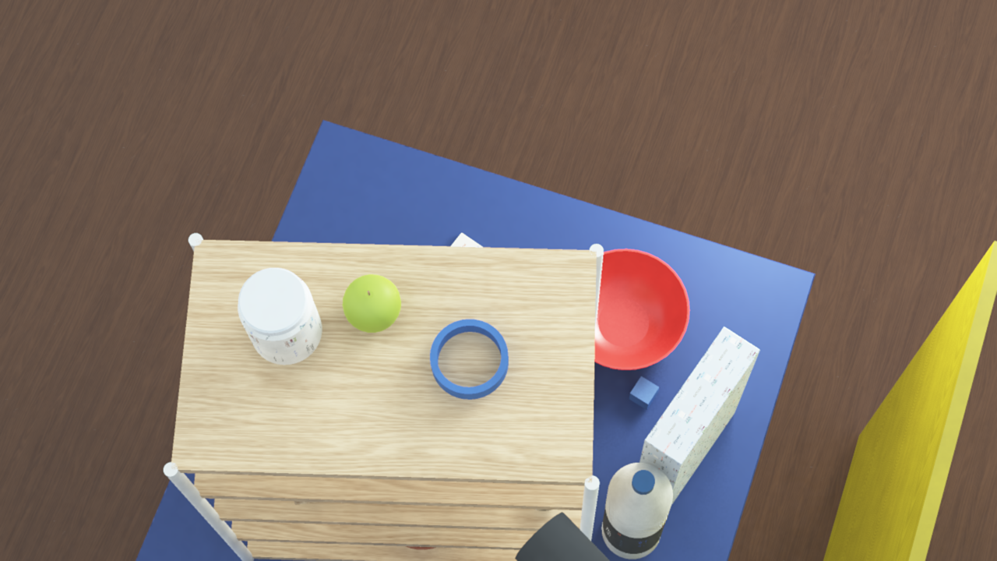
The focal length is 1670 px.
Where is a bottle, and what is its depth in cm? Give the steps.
Position in the image: (636, 509)
Opposite edges: (606, 501), (665, 520)
Size in the image = √((665 - 606)² + (520 - 501)²) = 62 px
Physical size ≈ 8.3 cm
Distance from the camera = focal length · physical size / size in the image = 1670 · 8.3 / 62 = 223.6 cm
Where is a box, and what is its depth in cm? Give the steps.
Position in the image: (700, 410)
Opposite edges: (660, 469), (747, 342)
Size in the image = √((747 - 660)² + (469 - 342)²) = 154 px
Physical size ≈ 20.7 cm
Distance from the camera = focal length · physical size / size in the image = 1670 · 20.7 / 154 = 224.5 cm
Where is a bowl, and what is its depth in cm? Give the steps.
Position in the image: (638, 310)
Opposite edges: (637, 369), (649, 254)
Size in the image = √((649 - 637)² + (369 - 254)²) = 116 px
Physical size ≈ 17.7 cm
Distance from the camera = focal length · physical size / size in the image = 1670 · 17.7 / 116 = 254.8 cm
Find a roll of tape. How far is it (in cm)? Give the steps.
Position in the image: (459, 329)
Opposite edges: (469, 319), (469, 399)
Size in the image = 399 - 319 = 80 px
Physical size ≈ 9.7 cm
Distance from the camera = focal length · physical size / size in the image = 1670 · 9.7 / 80 = 202.5 cm
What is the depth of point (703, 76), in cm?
358.0
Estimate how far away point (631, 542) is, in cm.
235.1
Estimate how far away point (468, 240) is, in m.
2.631
